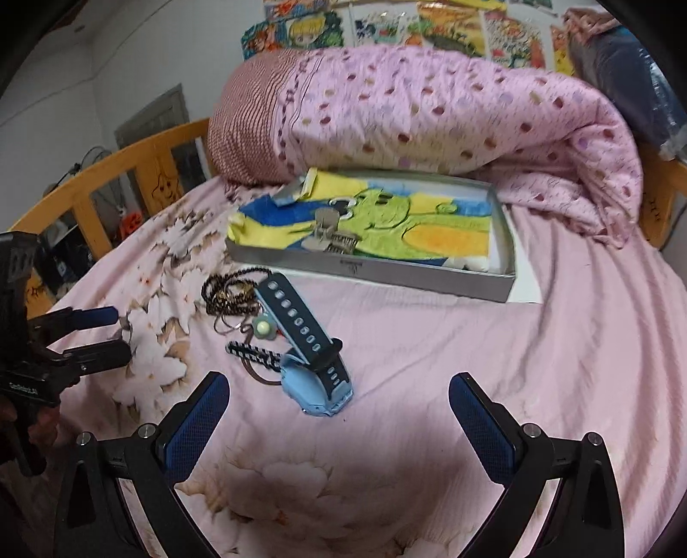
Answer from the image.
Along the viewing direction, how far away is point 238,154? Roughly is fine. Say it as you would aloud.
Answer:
forty-nine centimetres
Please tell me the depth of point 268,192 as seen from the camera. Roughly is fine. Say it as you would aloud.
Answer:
fifty-three centimetres
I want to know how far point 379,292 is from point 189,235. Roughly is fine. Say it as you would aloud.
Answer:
thirty-four centimetres
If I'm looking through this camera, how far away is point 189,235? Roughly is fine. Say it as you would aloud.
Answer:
thirty-nine centimetres
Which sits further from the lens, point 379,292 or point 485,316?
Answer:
point 379,292
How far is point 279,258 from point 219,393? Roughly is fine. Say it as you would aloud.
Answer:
twenty-two centimetres
